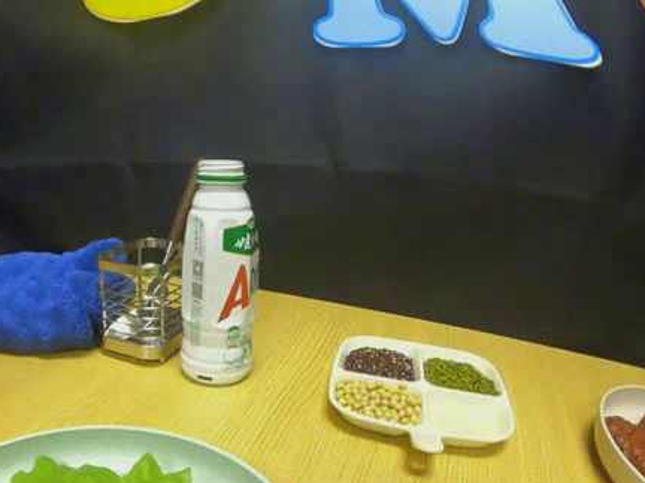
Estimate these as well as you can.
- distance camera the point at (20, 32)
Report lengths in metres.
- 0.731 metres
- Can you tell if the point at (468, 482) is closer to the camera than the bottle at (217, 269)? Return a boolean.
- True
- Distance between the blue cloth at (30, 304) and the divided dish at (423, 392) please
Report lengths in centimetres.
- 39.4 centimetres
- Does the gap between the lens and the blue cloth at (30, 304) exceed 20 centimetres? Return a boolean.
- True
